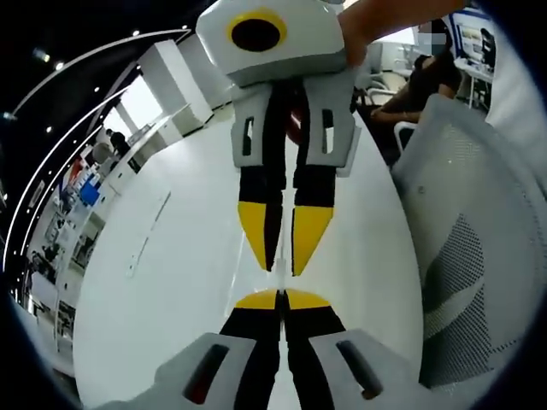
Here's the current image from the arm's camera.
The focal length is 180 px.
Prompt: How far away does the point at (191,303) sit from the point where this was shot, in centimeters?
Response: 24.1 centimeters

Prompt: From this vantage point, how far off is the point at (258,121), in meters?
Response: 0.108 meters

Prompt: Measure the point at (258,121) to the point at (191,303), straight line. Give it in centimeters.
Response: 28.3 centimeters

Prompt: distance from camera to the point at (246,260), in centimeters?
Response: 26.5 centimeters

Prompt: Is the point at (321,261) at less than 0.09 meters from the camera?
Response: no

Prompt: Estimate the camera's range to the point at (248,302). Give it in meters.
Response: 0.089 meters

